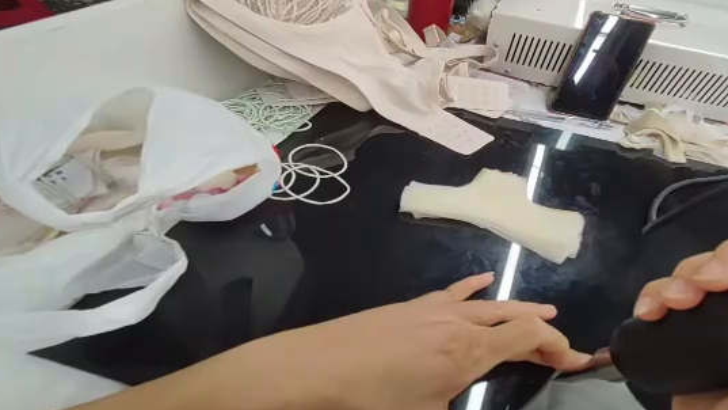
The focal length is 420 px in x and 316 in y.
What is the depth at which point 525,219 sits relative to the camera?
326 mm

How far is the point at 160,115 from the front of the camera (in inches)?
9.13

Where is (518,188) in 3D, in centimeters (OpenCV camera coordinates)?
(13.5, -1.8, 34.7)

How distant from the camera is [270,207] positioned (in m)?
0.39

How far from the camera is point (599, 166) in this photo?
0.39m

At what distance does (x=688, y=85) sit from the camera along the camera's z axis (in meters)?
0.43

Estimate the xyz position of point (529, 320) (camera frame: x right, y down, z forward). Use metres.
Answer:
(0.092, 0.085, 0.226)

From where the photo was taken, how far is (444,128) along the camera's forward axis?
0.43m

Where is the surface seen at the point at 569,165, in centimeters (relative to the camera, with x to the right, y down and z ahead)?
(21.0, -5.2, 39.1)

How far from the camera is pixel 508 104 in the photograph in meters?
0.46

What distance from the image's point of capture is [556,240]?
31.1cm

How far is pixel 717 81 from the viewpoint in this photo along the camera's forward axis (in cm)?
41.2
